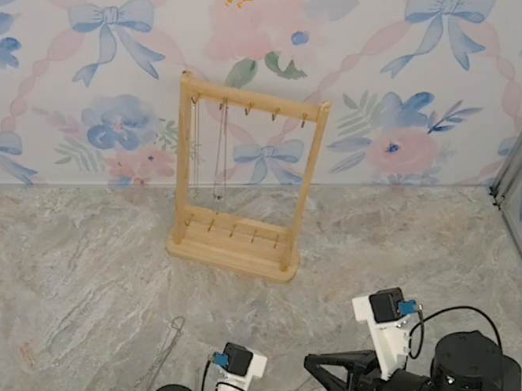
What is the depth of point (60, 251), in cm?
113.2
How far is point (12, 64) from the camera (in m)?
1.05
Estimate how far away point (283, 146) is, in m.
1.18
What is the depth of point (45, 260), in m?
1.12
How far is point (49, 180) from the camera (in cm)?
125.9
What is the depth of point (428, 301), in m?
1.07
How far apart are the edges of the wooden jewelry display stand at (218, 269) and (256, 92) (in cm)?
36.6
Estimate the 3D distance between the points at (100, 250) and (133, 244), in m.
0.07
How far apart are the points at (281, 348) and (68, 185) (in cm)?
56.7
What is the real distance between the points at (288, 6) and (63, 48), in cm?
39.0
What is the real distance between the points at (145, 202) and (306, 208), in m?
0.33
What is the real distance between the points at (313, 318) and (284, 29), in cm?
50.2
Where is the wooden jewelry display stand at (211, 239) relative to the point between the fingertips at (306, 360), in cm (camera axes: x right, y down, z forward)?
-9.9, -15.3, 40.2
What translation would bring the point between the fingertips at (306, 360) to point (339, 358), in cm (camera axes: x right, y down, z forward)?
2.7, -1.1, -4.4
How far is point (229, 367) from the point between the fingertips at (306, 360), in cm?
9.4
